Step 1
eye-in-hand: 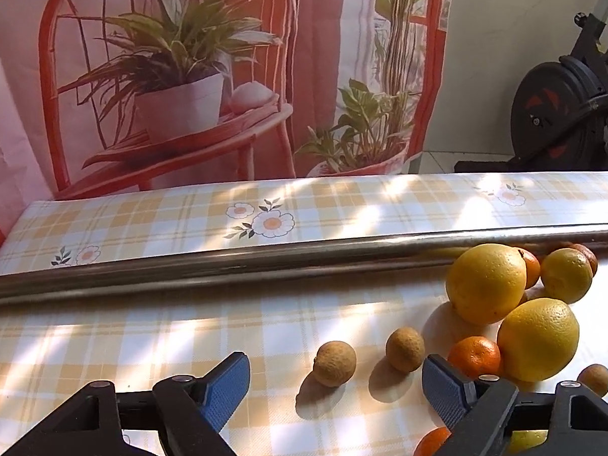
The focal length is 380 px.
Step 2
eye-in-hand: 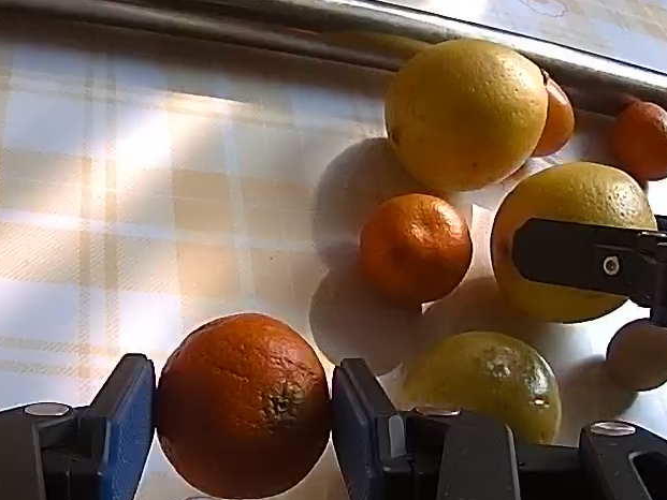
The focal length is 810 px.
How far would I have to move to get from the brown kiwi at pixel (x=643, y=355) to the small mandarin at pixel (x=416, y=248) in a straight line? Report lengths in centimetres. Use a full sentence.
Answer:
In the real scene, the brown kiwi at pixel (x=643, y=355) and the small mandarin at pixel (x=416, y=248) are separated by 9.7 cm, point to point.
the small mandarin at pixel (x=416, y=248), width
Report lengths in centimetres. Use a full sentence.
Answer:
The width of the small mandarin at pixel (x=416, y=248) is 3.6 cm.
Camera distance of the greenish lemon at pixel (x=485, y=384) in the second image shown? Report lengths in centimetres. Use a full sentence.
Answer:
Looking through the camera, the greenish lemon at pixel (x=485, y=384) in the second image shown is about 19.9 cm away.
